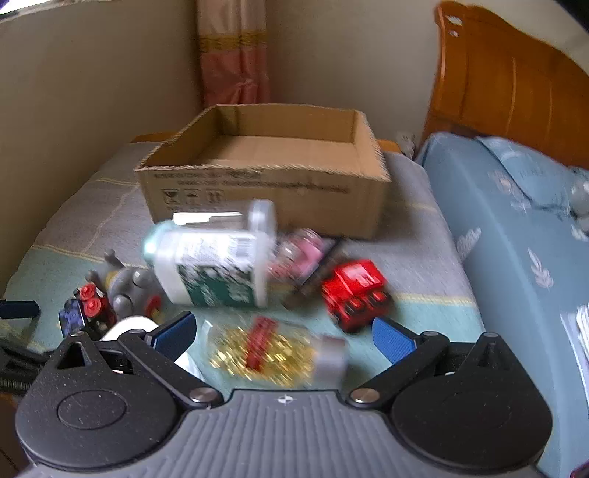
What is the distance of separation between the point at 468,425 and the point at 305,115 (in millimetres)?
459

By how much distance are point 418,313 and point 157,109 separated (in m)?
0.757

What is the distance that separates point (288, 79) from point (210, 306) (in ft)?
3.542

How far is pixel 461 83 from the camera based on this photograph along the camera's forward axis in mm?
754

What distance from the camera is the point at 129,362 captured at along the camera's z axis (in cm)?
7.6

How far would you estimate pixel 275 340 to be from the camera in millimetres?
167

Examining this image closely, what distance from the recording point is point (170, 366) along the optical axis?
0.068 metres

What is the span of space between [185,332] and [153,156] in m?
0.235

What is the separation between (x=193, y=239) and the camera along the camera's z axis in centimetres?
19.3

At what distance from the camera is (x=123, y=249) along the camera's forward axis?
27.4 cm

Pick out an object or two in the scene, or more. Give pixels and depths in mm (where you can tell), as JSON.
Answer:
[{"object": "open cardboard box", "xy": [265, 173], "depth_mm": 235}, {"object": "red toy car", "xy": [355, 294], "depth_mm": 206}, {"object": "pink packet", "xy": [302, 254], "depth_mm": 239}, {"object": "blue pillow", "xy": [537, 174]}]

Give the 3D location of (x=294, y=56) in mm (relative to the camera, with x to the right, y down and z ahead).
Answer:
(44, -790, 906)

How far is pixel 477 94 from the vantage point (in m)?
0.757

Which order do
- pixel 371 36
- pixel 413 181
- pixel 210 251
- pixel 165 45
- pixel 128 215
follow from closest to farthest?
1. pixel 210 251
2. pixel 128 215
3. pixel 413 181
4. pixel 165 45
5. pixel 371 36

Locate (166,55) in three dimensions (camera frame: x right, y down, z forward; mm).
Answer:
(-332, -557, 577)

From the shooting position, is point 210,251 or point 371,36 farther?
point 371,36

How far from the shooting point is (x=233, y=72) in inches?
29.81

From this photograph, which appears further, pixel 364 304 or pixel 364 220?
pixel 364 220
